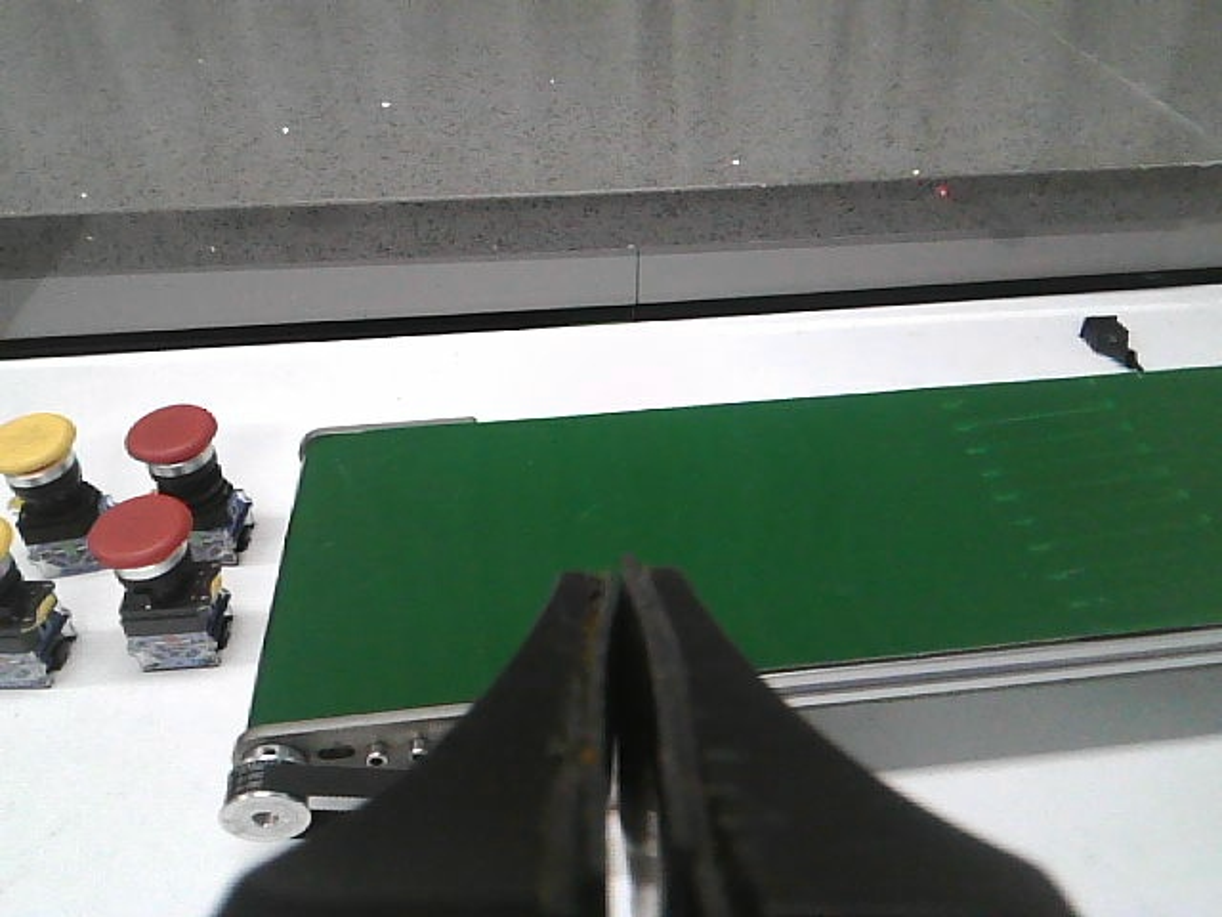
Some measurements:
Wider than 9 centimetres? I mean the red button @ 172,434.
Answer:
no
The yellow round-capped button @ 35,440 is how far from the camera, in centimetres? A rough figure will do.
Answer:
41 centimetres
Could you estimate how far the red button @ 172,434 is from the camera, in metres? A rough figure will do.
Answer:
0.42 metres
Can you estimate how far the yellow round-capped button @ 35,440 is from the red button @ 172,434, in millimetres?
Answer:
58 millimetres
